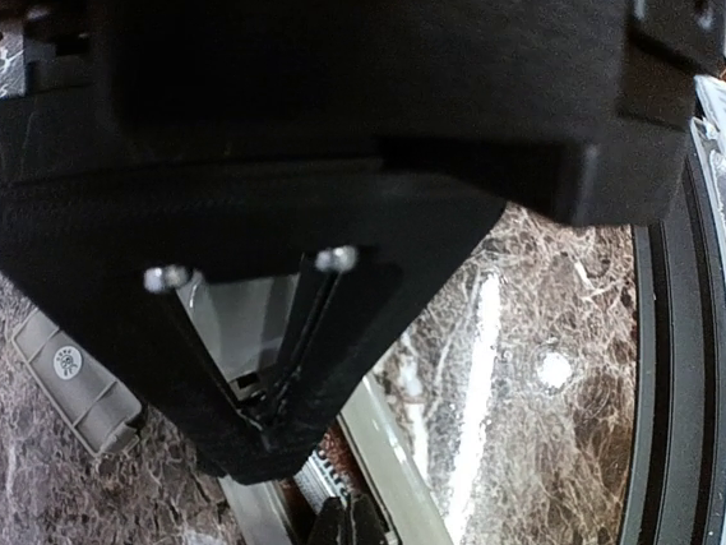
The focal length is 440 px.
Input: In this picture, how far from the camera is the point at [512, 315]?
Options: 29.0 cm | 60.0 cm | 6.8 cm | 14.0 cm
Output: 14.0 cm
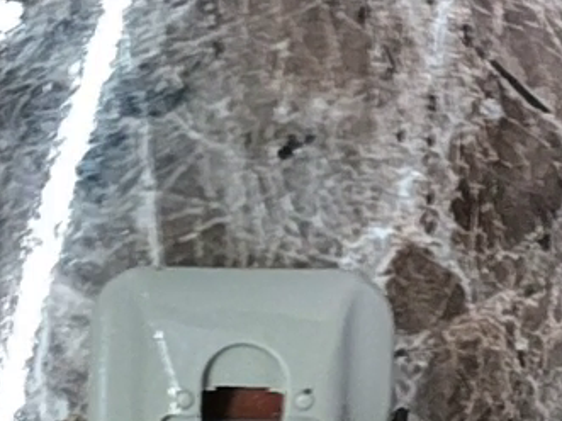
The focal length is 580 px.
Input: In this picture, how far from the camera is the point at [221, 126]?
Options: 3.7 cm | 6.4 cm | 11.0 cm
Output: 11.0 cm
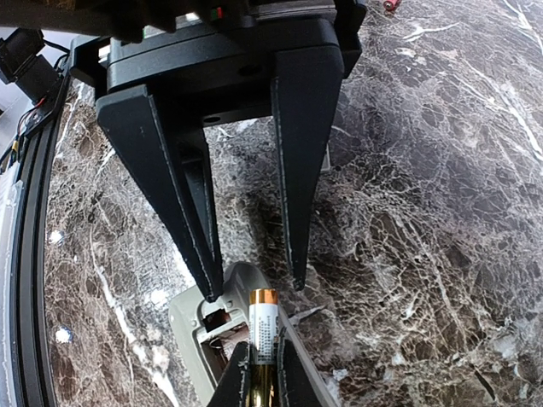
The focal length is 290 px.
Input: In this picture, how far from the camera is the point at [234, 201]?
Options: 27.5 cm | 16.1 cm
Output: 16.1 cm
